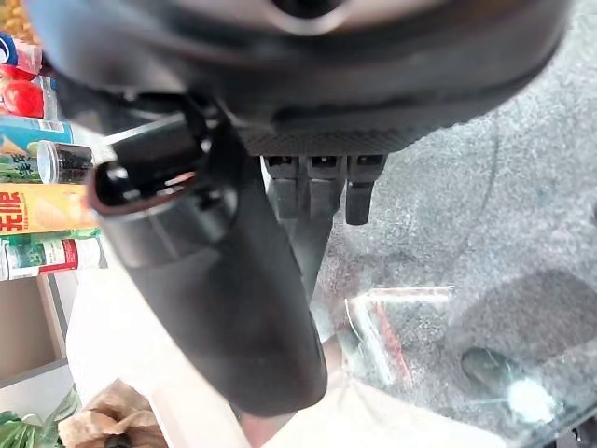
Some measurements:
Input: From where this photo was taken, how far away is the point at (30,240)?
[a] 22.9cm
[b] 6.4cm
[c] 12.1cm
[d] 43.5cm
Output: d
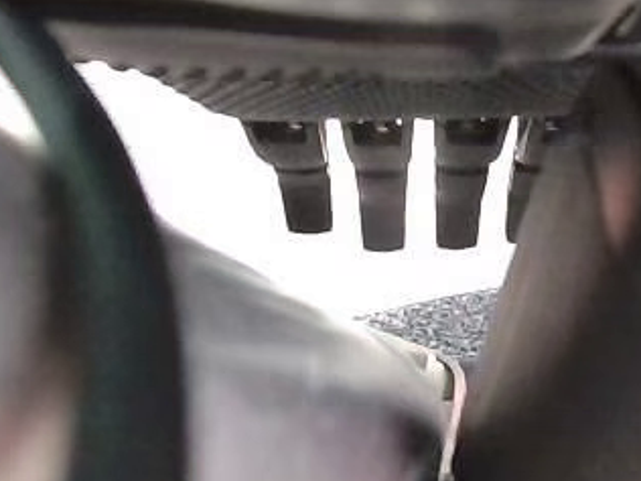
Input: From where this photo was taken, how far away is the point at (181,65)?
[a] 5.3cm
[b] 7.6cm
[c] 10.9cm
Output: b
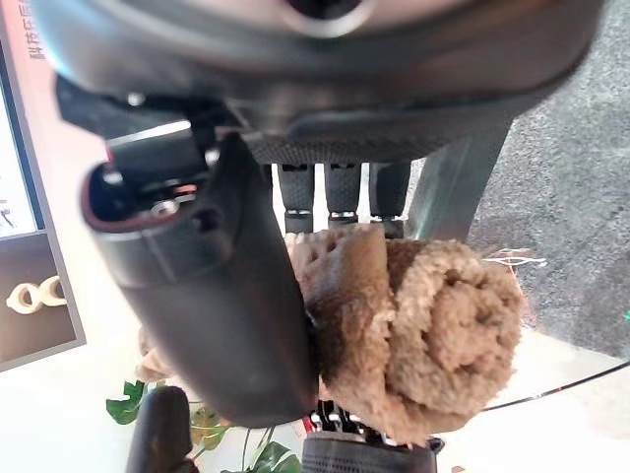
Input: From where this photo was taken, how far away is the point at (416,87)?
[a] 7.4cm
[b] 2.9cm
[c] 4.7cm
[d] 1.8cm
Output: c
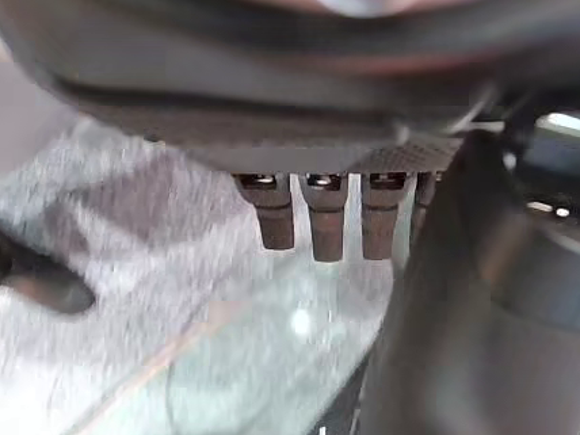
Input: From where this photo was taken, how far away is the point at (161,358)?
[a] 317.7cm
[b] 148.7cm
[c] 69.6cm
Output: c
